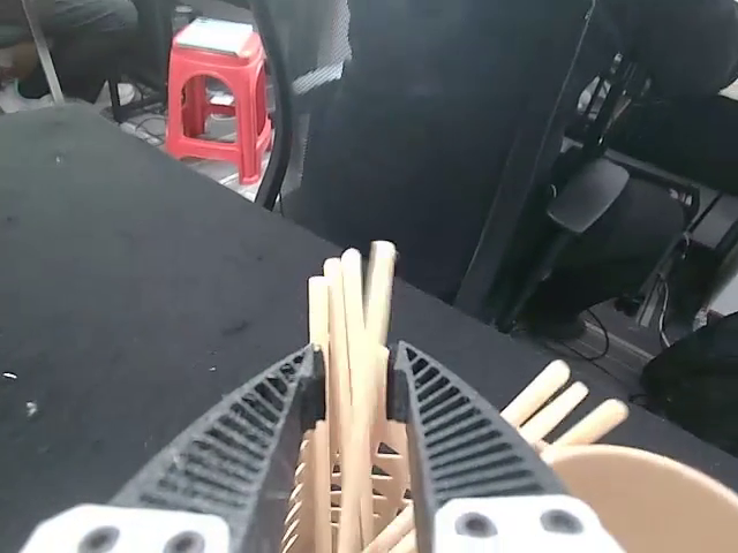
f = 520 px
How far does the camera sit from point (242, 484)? 86 mm
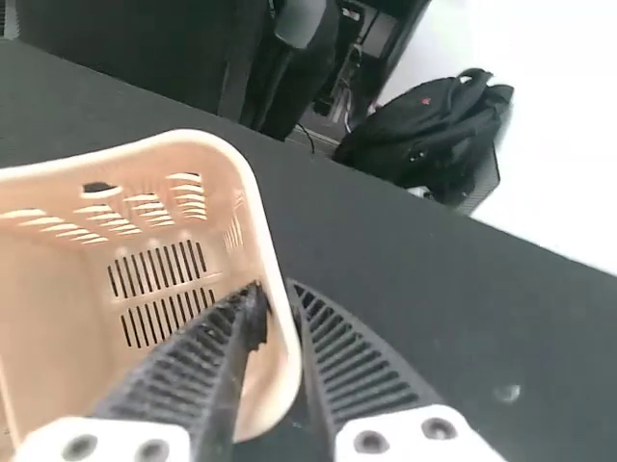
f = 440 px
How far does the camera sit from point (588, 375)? 357 mm
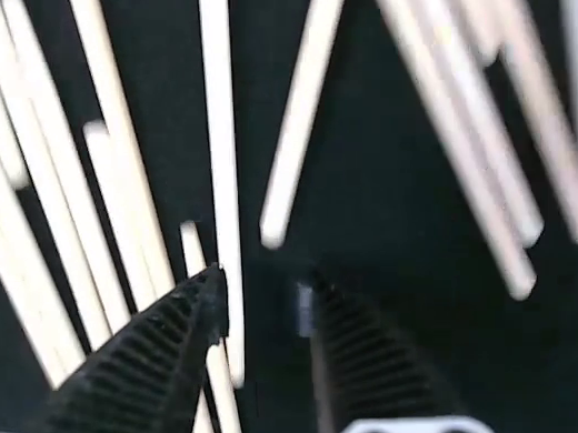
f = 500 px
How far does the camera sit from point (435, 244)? 141 mm
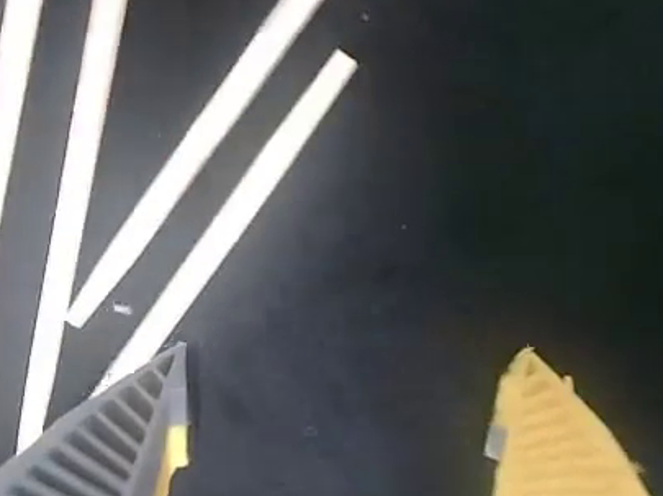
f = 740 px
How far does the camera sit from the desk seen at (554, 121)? 149 mm
